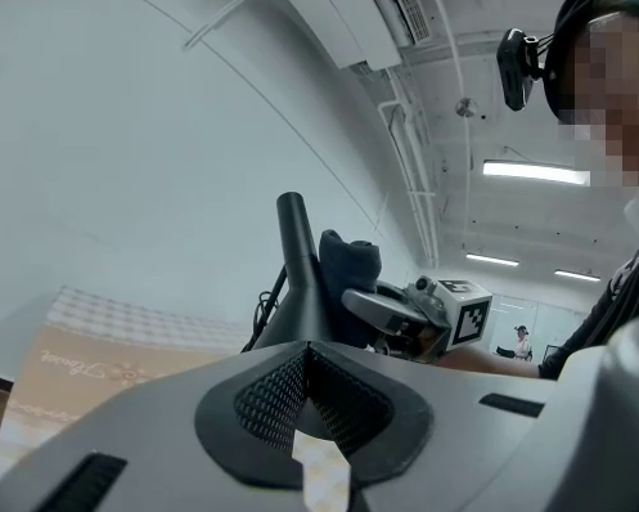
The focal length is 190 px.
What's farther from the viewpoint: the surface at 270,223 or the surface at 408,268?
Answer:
surface at 408,268
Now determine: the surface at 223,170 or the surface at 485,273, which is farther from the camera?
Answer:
surface at 485,273
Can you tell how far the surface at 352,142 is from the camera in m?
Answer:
1.90
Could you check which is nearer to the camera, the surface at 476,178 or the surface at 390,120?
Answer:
surface at 390,120
